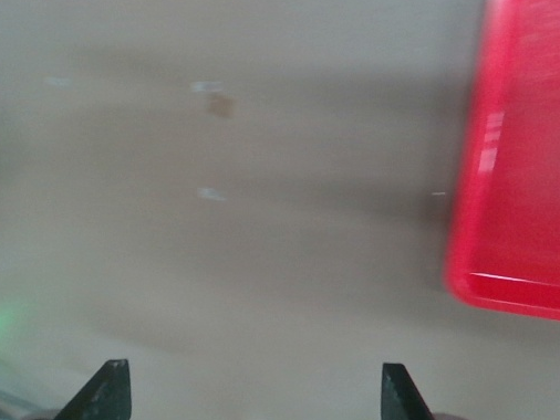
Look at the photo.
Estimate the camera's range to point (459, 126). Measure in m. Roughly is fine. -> I'd estimate 0.41 m.
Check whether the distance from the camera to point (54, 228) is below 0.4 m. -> no
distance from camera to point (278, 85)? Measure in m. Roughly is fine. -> Maybe 0.46 m.
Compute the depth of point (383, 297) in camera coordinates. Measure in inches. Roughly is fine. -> The camera is 20 in from point (383, 297).
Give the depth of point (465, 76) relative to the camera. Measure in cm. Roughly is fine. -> 39 cm or so.
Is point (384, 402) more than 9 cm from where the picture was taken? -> yes
